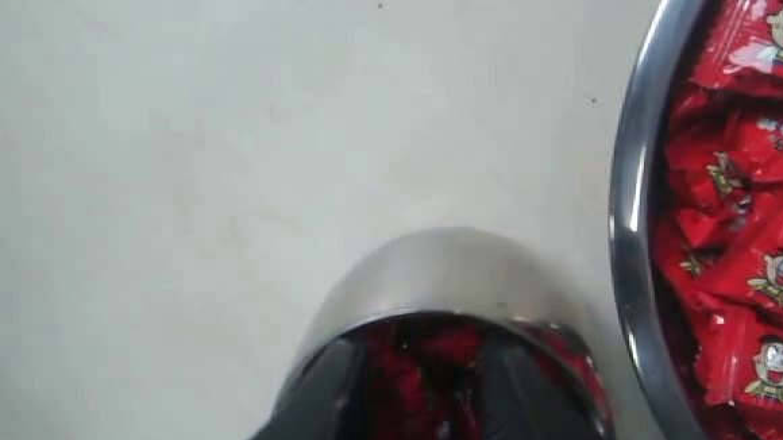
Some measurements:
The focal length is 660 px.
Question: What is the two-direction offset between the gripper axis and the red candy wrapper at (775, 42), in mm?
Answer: right: 79 mm, up: 54 mm

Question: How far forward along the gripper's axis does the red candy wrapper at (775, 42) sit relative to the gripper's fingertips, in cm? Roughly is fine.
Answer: ~5 cm

